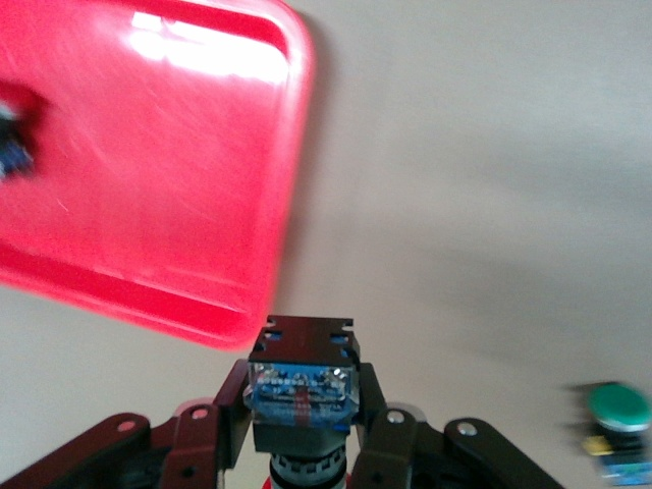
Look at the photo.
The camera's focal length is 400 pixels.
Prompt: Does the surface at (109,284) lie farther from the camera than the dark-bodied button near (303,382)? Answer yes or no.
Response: Yes

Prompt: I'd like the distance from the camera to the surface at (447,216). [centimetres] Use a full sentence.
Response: The z-distance from the camera to the surface at (447,216) is 29.3 centimetres.

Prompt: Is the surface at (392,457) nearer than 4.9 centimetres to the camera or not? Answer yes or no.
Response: No

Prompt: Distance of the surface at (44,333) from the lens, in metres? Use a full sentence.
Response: In this image, the depth of the surface at (44,333) is roughly 0.403 metres.

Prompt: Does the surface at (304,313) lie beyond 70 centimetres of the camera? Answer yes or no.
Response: No

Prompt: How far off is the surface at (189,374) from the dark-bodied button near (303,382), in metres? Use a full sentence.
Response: distance from the dark-bodied button near (303,382) to the surface at (189,374) is roughly 0.308 metres

